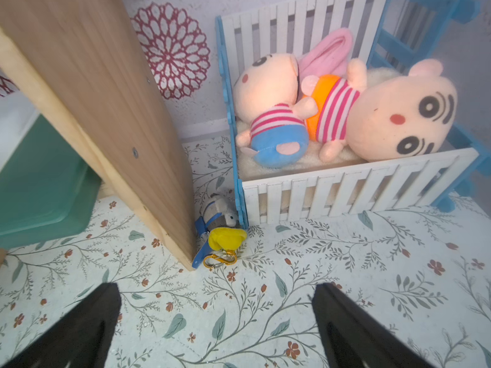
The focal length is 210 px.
**Question:** Dragging the mouse pointer from the white-and-blue crib near (341,190) to the small keychain toy near (225,239) in this image, which way would it move, right or left?
[A] right
[B] left
**Answer:** [B] left

**Question:** Copying the photo's arrangement of the white-and-blue crib near (341,190) and the small keychain toy near (225,239) onto a shelf, which side would the small keychain toy near (225,239) occupy, left or right?
[A] right
[B] left
**Answer:** [B] left

